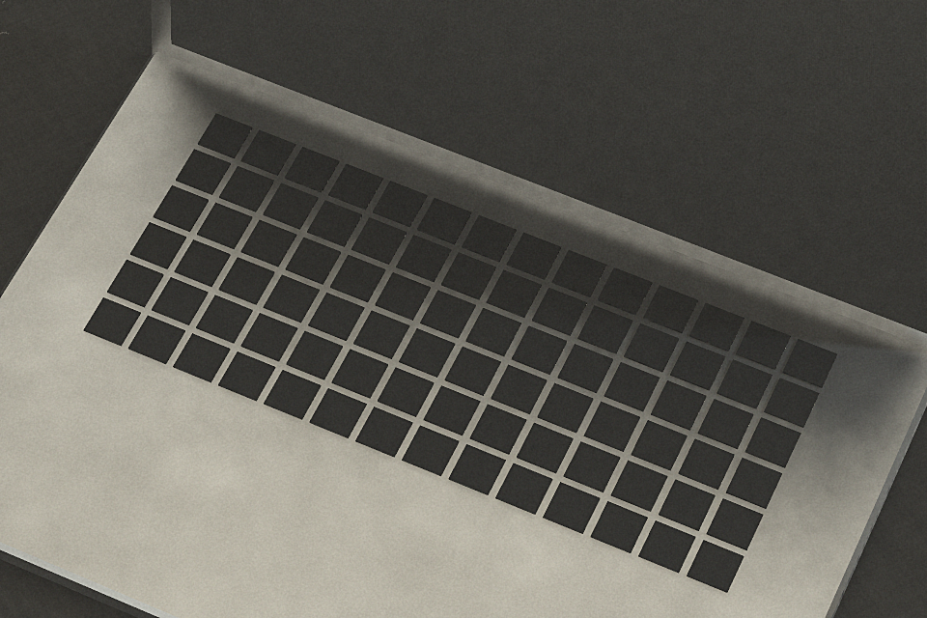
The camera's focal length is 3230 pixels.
What distance is the laptop at pixel [478, 312] from the camera at?
1.23 m
In this picture, how far from the camera is pixel [853, 170]?
1.17 m
Is pixel [47, 11] nearer the camera than pixel [867, 47], or is it the reverse?
pixel [867, 47]
I want to know how far pixel [286, 602] is from the camera.
1.17 m
Find the depth of pixel [318, 373].
1.22 m
Pixel [594, 264]: more than 1.6 m from the lens or not? Return a boolean.
false
Estimate depth: pixel [174, 213].
1.25 m
